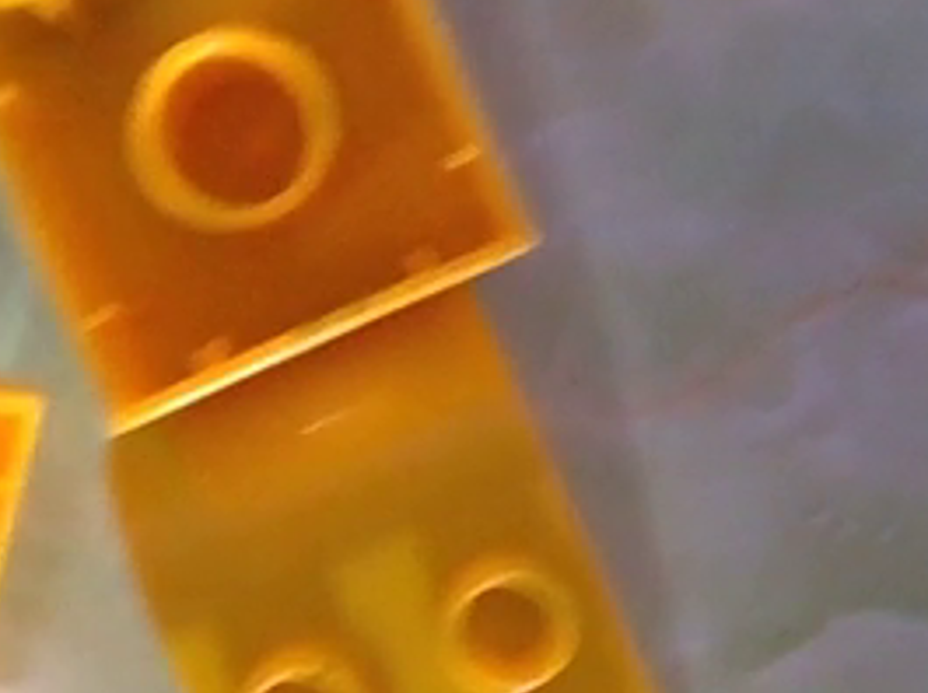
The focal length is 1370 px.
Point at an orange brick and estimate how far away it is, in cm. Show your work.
Location: (229, 117)
Edge pixels: (17, 215), (443, 28)
Apparent span = √((443 − 17)² + (215 − 28)²) = 465 px
Actual span ≈ 3.1 cm
Distance from the camera = focal length × actual span ÷ apparent span = 1370 × 3.1 ÷ 465 = 9.1 cm
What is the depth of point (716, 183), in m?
0.12
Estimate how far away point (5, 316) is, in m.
0.11
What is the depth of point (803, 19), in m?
0.12
